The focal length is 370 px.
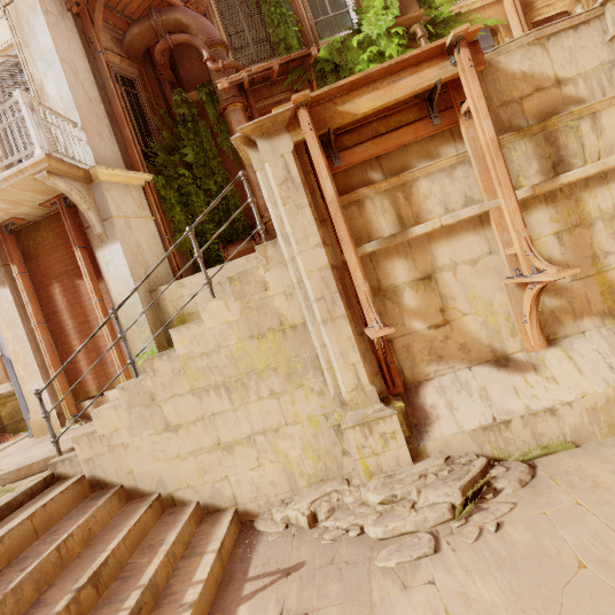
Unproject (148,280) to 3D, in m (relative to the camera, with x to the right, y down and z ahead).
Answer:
(-3.19, -0.53, 7.18)

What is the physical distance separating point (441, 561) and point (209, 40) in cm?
1030

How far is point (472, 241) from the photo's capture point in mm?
4541

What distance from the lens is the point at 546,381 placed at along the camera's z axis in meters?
4.32

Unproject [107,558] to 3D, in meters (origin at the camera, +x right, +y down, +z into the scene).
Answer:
(-2.04, 2.55, 3.57)

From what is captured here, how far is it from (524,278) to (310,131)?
2.82 meters

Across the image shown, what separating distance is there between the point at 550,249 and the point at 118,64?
395 inches

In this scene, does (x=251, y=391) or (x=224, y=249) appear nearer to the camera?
(x=251, y=391)

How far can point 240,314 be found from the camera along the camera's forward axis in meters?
4.61

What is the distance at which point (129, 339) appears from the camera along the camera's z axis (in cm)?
702

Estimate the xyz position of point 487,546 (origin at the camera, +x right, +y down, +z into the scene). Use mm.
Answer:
(1523, 2047, 3168)

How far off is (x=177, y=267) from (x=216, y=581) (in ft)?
19.1

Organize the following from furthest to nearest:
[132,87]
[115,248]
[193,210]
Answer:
[132,87] → [193,210] → [115,248]

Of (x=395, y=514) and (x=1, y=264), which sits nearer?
(x=395, y=514)

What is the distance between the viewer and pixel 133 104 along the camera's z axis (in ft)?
29.9

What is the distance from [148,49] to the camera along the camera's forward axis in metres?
9.39

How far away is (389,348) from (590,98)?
12.1 ft

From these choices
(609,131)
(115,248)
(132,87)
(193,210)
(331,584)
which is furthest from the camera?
(132,87)

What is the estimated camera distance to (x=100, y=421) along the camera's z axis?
4.77m

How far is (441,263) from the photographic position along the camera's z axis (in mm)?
4572

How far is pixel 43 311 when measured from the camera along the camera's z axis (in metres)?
7.68

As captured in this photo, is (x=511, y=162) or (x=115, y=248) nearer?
(x=511, y=162)

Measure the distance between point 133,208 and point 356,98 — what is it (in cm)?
521
